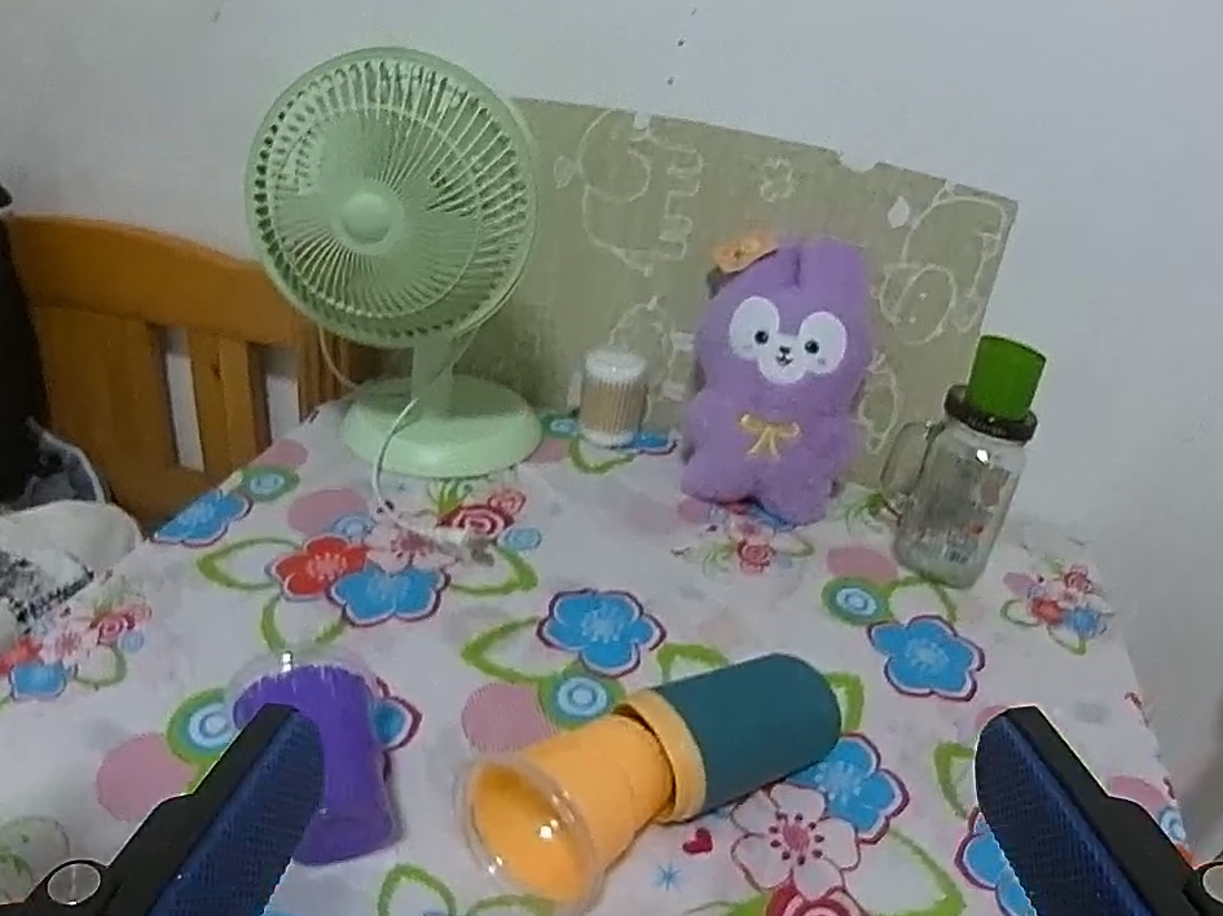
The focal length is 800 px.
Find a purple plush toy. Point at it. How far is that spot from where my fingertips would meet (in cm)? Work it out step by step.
Where the fingertips would meet: pixel (655, 707), depth ≈ 12.9 cm
Purple plush toy: pixel (787, 327), depth ≈ 59.9 cm
Forward = object depth - fingertip depth = 59.9 - 12.9 = 47.0 cm
Right of the fingertips ≈ 10.6 cm
Down from the fingertips ≈ -15.9 cm
Total distance = √(forward² + right² + down²) = √(47.0² + 10.6² + (-15.9)²) = 50.7 cm
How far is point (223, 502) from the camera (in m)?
0.54
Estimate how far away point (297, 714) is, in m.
0.10
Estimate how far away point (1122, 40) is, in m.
0.49
